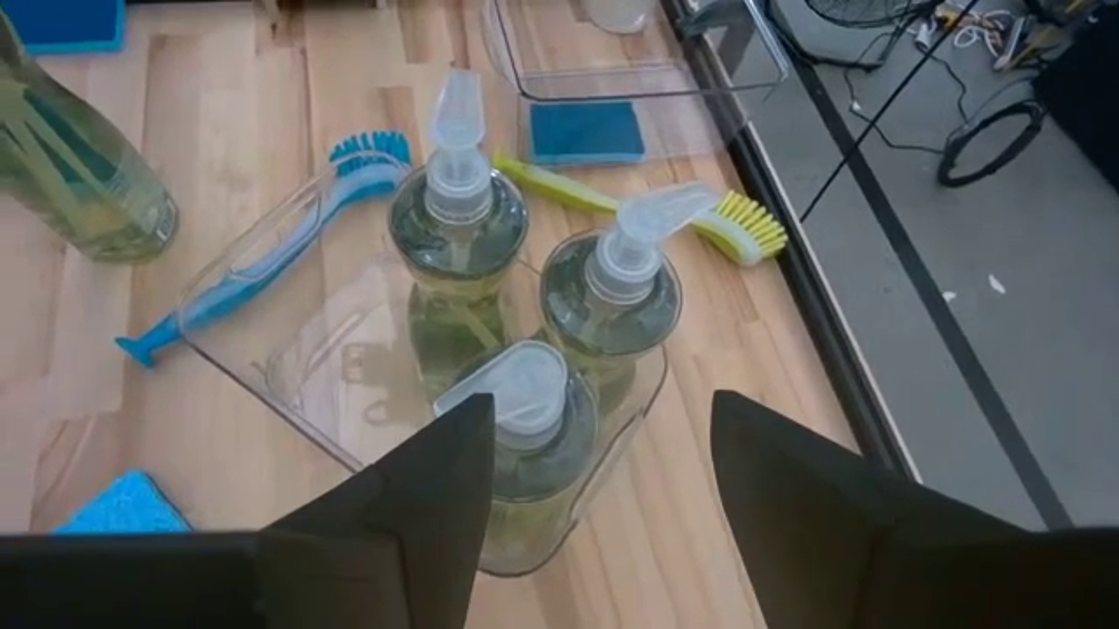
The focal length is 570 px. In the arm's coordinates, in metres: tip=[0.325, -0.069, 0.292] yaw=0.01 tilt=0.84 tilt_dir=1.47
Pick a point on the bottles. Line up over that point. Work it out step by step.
Bottles: at (523, 428)
Spot straight below the gripper: (549, 505)
Error right in the image ≈ -0.012 m
Error up in the image ≈ 0.018 m
Image right, in the arm's axes = (cos(yaw), sin(yaw)) = (cos(0.01), sin(0.01)) = (1.000, 0.010)
Image up, in the arm's axes = (-sin(yaw), cos(yaw)) = (-0.010, 1.000)
Move = error right × image right + error up × image up = -0.012 × (1.000, 0.010) + 0.018 × (-0.010, 1.000) = (-0.012, 0.018) m
Goal = tip + move = (0.325, -0.069) + (-0.012, 0.018) = (0.313, -0.051) m
Distance to move = √((-0.012)² + 0.018²) = 0.022 m
Lined up already (within 0.02 m)? 0.022 ≥ 0.02, so no
